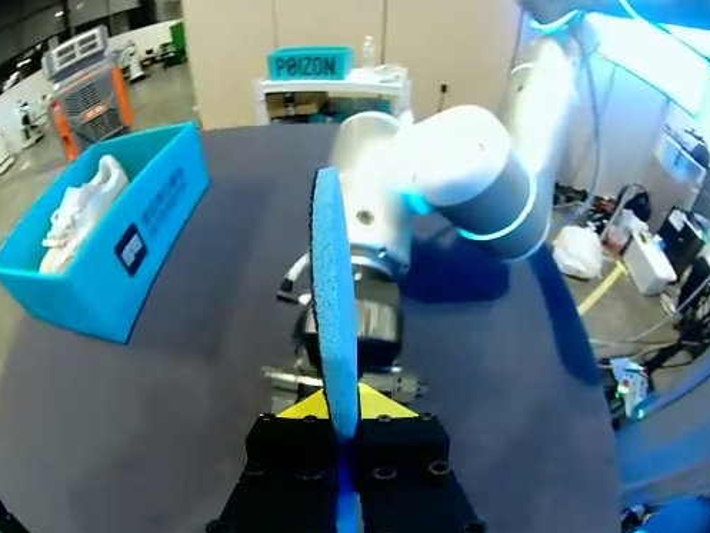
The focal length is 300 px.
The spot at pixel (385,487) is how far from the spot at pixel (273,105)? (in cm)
168.2 centimetres

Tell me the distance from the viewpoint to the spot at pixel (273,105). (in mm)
1403 millimetres

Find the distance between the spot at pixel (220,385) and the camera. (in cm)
29.2 centimetres

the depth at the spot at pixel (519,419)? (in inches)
10.7 inches

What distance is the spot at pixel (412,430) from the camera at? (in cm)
7.9 centimetres

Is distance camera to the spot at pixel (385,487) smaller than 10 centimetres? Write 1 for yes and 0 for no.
1

